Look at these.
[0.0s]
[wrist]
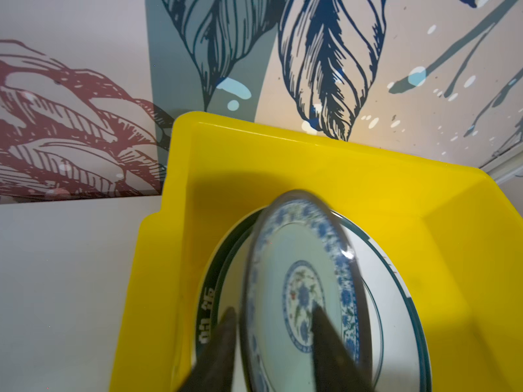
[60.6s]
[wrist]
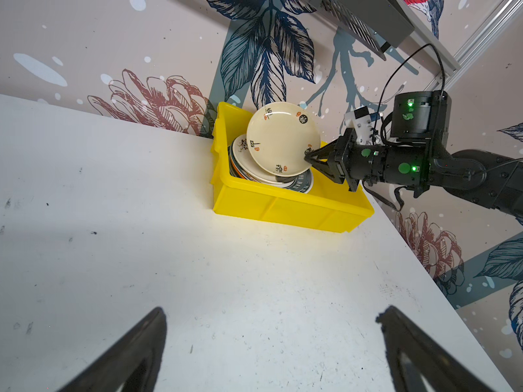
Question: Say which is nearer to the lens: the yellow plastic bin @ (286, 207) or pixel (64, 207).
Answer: pixel (64, 207)

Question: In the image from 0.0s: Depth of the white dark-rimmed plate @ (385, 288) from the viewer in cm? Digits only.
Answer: 21

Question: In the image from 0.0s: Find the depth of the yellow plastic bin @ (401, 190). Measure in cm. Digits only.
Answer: 26

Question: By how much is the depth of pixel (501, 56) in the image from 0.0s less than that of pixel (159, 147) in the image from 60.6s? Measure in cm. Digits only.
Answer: 24

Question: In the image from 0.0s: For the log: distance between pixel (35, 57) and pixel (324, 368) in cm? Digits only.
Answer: 21

